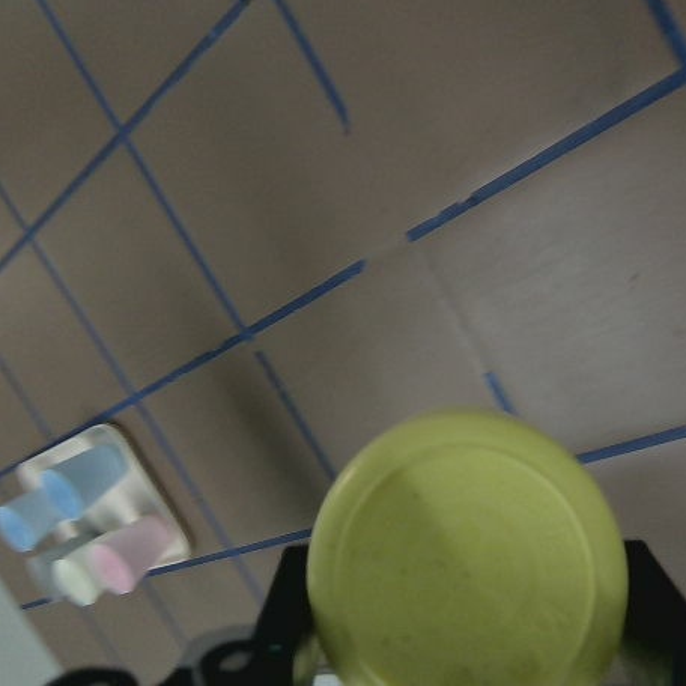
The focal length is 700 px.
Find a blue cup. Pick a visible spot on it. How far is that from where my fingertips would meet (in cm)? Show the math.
Where the fingertips would meet: pixel (462, 577), depth ≈ 16.0 cm
Blue cup: pixel (74, 483), depth ≈ 88.5 cm
Ahead = object depth − fingertip depth = 88.5 − 16.0 = 72.5 cm
Right of the fingertips ≈ -43.8 cm
Down from the fingertips ≈ 14.3 cm
Straight-line distance = √(ahead² + right² + down²) = √(72.5² + (-43.8)² + 14.3²) = 85.9 cm
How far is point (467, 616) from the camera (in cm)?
12.4
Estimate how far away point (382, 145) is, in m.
0.576
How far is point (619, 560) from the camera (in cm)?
12.7
